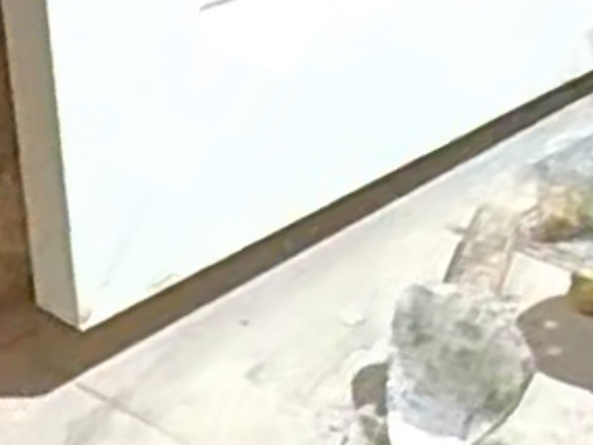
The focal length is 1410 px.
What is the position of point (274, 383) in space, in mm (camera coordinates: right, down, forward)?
(-12, 86, 758)

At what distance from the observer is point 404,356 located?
72.7 centimetres

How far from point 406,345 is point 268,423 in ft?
0.27

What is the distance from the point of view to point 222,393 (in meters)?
0.75

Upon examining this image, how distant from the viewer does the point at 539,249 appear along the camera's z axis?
0.90m

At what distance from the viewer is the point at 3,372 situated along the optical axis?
76.2 cm

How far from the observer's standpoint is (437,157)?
38.82 inches

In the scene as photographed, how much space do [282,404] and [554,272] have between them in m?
0.21

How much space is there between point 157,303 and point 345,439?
0.487 feet

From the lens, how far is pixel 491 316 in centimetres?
76.3

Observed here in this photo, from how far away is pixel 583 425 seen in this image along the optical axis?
28.23 inches

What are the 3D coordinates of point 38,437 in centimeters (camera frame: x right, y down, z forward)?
(-13.4, 11.2, 72.7)

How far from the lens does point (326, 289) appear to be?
85.0cm

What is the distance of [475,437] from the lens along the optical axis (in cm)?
71.1

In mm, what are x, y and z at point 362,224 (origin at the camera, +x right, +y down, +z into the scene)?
(42, 1, 907)
